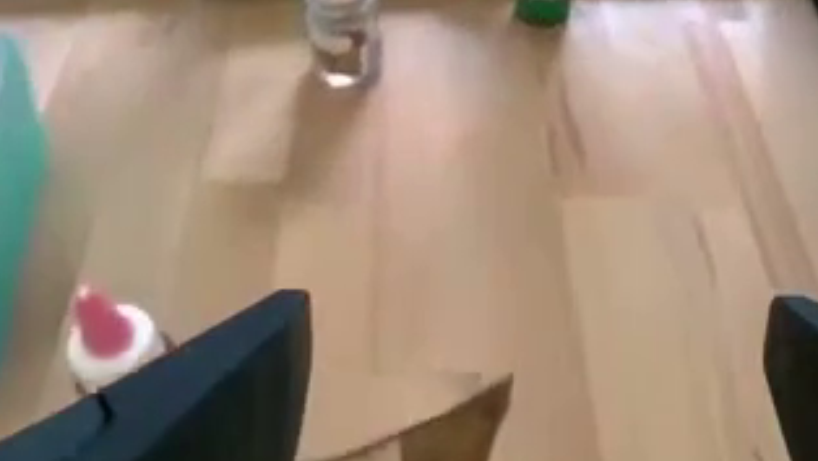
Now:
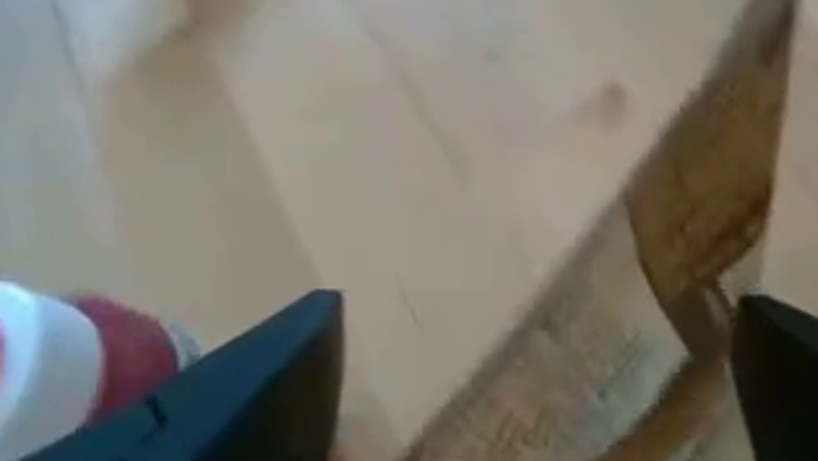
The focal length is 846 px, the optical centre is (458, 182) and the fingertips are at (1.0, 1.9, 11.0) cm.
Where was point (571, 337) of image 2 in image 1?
out of view
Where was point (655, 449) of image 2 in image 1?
out of view
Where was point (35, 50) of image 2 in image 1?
[182, 137]
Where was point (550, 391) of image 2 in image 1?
out of view
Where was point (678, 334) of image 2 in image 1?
out of view
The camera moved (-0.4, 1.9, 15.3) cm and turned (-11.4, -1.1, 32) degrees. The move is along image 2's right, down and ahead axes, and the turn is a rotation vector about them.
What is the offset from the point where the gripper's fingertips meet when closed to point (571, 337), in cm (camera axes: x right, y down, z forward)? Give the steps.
Match in image 1: out of view, so can't triangulate
Estimated depth ≈ 11.0 cm
Right of the camera = (x - centre x) · depth / focal length = (571 - 458) · 11.0 / 846 = 1.5 cm
Down from the camera = (y - centre y) · depth / focal length = (337 - 182) · 11.0 / 846 = 2.0 cm
From the fingertips = (right, down, depth) - fingertips = (1.5, 2.0, 11.0) - (1.0, 1.9, 11.0) = (0.5, 0.1, 0.0) cm
Between the fingers? yes
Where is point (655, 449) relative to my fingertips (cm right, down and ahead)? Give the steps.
Match in image 1: out of view, so can't triangulate
Estimated depth ≈ 16.2 cm
Right of the camera = (x - centre x) · depth / focal length = (655 - 458) · 16.2 / 846 = 3.8 cm
Down from the camera = (y - centre y) · depth / focal length = (449 - 182) · 16.2 / 846 = 5.1 cm
From the fingertips = (right, down, depth) - fingertips = (3.8, 5.1, 16.2) - (1.0, 1.9, 11.0) = (2.8, 3.2, 5.2) cm
Between the fingers? no
